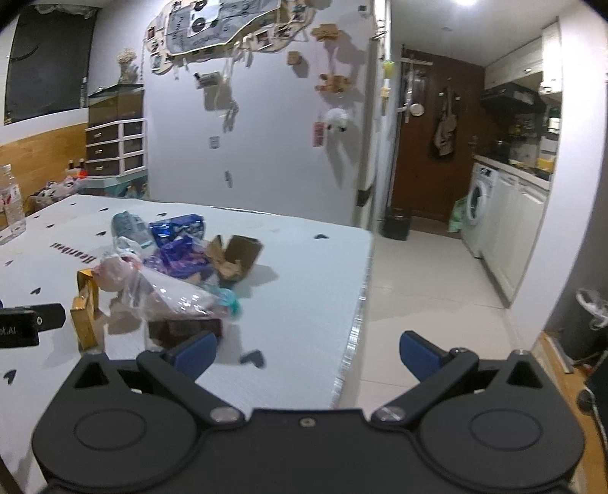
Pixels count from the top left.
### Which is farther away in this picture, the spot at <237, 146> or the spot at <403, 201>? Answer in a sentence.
Between the spot at <403, 201> and the spot at <237, 146>, the one that lies farther from the camera is the spot at <403, 201>.

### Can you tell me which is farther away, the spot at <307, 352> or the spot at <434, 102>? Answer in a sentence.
Between the spot at <307, 352> and the spot at <434, 102>, the object deeper in the scene is the spot at <434, 102>.

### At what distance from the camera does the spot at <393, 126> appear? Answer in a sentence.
As far as I can tell, the spot at <393, 126> is 2.54 m from the camera.

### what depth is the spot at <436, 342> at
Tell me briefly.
The depth of the spot at <436, 342> is 1.35 m.

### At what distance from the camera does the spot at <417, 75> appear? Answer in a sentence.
The range from the camera to the spot at <417, 75> is 2.38 m.

